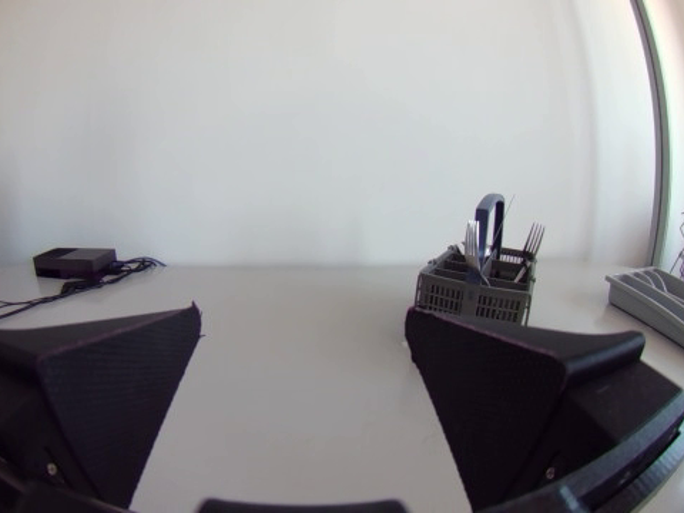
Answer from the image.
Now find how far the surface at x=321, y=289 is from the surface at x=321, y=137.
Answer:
14.2 inches
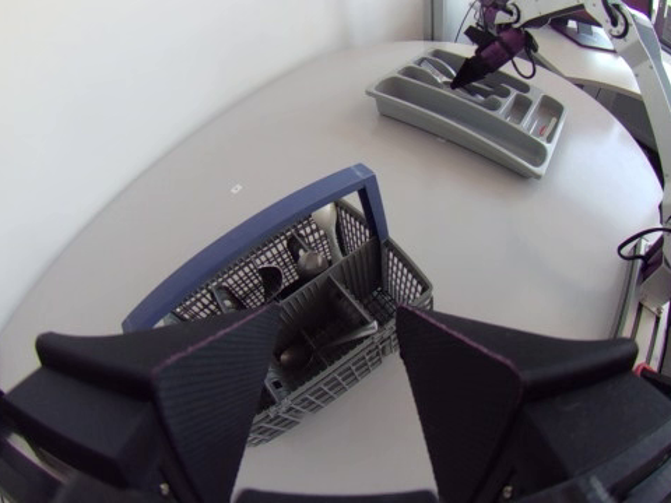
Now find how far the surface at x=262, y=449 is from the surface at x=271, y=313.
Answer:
11.7 inches
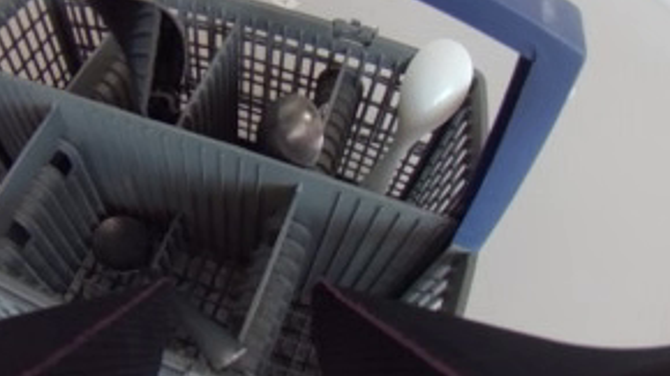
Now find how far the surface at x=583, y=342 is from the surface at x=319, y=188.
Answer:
8.5 inches
